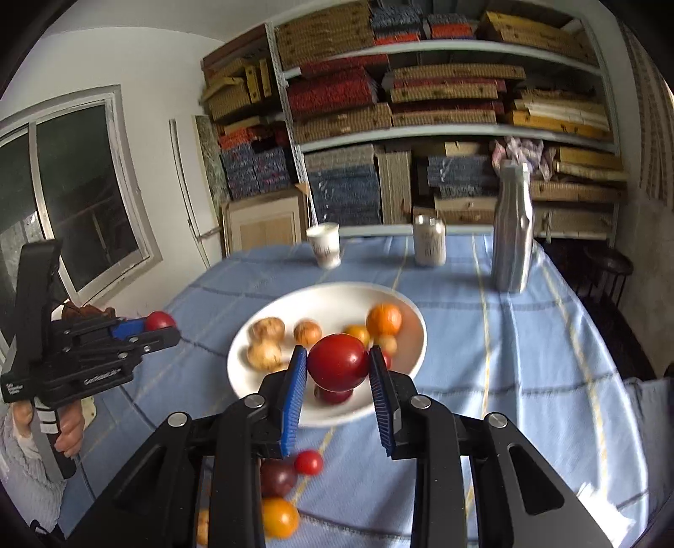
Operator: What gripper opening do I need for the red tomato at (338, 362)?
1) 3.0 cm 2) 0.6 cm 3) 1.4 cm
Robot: 1) 3.0 cm
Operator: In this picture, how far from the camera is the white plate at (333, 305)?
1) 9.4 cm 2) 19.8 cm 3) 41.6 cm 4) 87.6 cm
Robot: 3) 41.6 cm
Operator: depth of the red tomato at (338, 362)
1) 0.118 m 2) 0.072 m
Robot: 1) 0.118 m
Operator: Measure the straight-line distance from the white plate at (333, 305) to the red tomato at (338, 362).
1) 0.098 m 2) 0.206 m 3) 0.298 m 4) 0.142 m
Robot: 3) 0.298 m
